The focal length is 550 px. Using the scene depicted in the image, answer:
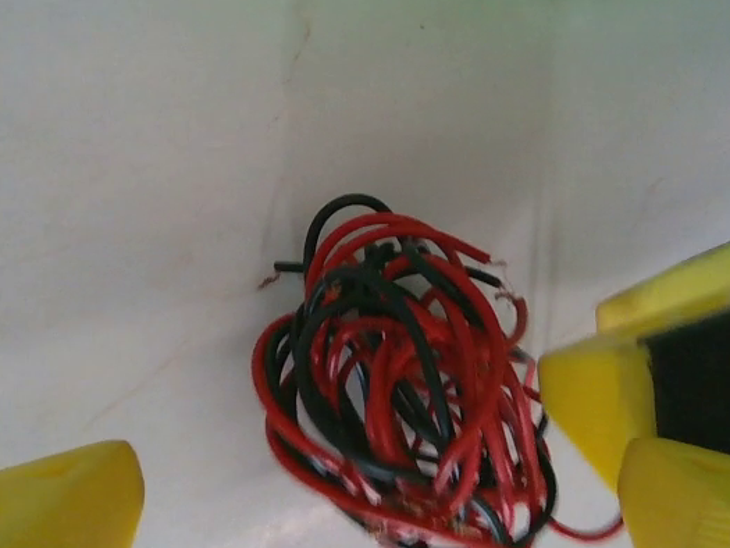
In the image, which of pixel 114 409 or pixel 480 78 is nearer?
pixel 114 409

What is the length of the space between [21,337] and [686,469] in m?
0.154

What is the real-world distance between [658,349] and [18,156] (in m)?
0.158

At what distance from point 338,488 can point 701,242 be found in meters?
0.212

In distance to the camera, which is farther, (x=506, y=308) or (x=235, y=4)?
(x=506, y=308)

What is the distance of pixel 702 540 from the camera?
7.2 centimetres

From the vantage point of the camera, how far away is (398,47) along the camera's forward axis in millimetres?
189

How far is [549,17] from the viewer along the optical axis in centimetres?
21.5

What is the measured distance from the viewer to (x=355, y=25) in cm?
18.2

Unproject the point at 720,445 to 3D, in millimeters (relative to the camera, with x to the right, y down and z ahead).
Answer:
(56, 27, 86)

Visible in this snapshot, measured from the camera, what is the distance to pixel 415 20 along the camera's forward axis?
0.626ft

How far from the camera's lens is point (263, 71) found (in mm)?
170

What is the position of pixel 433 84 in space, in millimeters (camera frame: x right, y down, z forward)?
(24, -68, 194)

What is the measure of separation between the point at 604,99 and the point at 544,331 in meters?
0.101

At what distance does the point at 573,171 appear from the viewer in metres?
0.220

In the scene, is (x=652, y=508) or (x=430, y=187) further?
(x=430, y=187)

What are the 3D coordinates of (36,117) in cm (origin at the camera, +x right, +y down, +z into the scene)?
(-8.9, -4.2, 14.6)

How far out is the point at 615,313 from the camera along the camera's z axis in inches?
7.12

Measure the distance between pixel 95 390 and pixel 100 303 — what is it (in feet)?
0.079

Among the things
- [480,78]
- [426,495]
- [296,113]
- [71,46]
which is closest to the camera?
[426,495]

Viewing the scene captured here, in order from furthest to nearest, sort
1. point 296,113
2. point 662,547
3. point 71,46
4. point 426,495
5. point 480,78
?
point 480,78, point 296,113, point 71,46, point 426,495, point 662,547

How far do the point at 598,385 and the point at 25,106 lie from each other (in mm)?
156

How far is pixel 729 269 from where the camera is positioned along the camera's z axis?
6.21 inches
